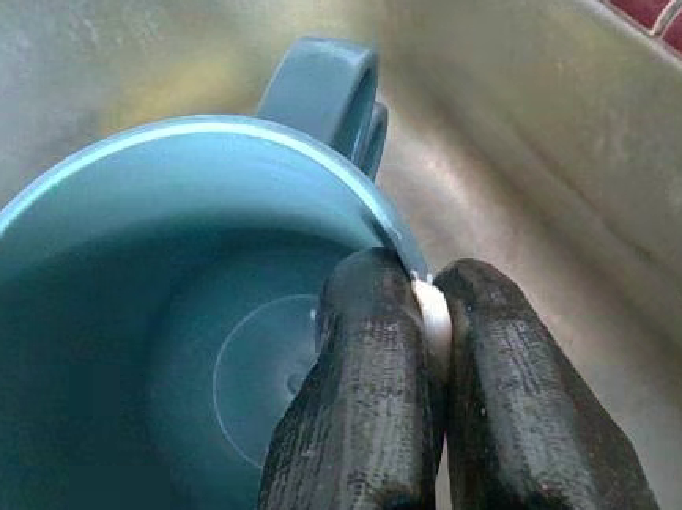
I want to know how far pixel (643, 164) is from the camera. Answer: 177 mm
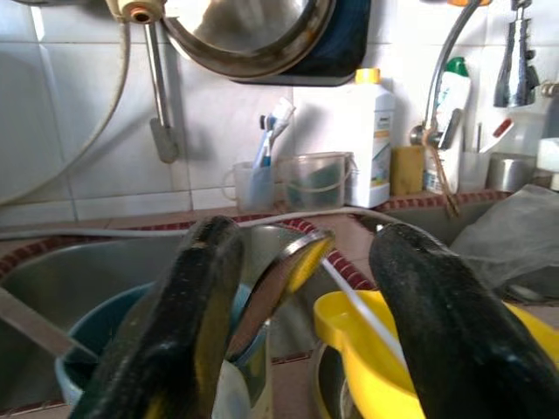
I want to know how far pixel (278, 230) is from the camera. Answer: 564 mm
